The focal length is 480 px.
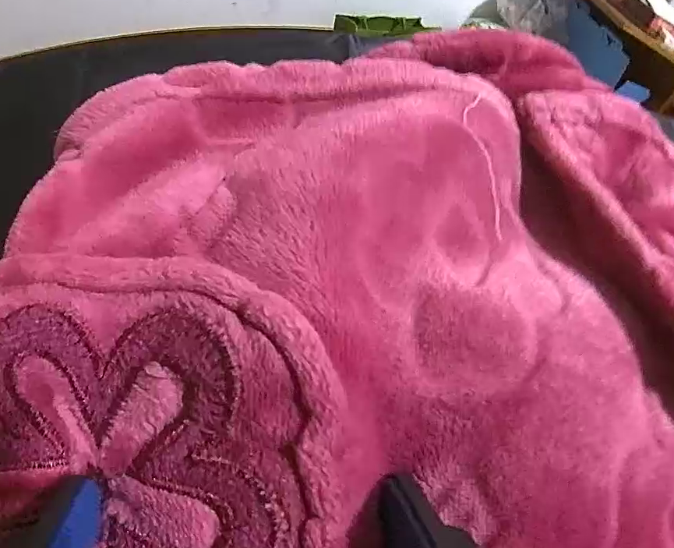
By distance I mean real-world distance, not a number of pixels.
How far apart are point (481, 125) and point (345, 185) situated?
42 millimetres

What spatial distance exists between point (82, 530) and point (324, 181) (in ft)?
0.262

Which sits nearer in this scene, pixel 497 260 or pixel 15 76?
pixel 497 260

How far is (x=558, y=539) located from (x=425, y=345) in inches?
2.28

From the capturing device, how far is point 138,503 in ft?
0.240

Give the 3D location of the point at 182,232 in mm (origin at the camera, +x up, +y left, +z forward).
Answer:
(8, 29, 87)

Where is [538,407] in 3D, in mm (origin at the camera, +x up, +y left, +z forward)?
(-28, -47, 101)

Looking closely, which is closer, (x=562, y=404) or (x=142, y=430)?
(x=142, y=430)

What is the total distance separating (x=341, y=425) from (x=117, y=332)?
0.144 feet

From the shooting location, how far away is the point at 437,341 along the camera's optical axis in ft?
0.324

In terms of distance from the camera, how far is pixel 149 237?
0.281 feet

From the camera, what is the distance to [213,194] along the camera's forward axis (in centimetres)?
9.2

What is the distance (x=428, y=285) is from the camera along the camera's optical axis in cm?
10.0

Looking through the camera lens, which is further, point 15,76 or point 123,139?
point 15,76

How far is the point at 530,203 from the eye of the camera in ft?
0.479

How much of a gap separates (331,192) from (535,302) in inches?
2.30

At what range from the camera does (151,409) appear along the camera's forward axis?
0.077 m

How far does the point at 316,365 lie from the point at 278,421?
0.038 feet

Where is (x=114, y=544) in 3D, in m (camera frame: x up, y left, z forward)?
(-0.049, 0.040, 0.071)

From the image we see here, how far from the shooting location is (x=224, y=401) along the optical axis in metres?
0.078

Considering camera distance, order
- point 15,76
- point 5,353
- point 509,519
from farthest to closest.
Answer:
1. point 15,76
2. point 509,519
3. point 5,353

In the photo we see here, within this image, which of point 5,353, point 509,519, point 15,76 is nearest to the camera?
point 5,353

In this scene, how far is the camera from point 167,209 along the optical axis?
89 millimetres
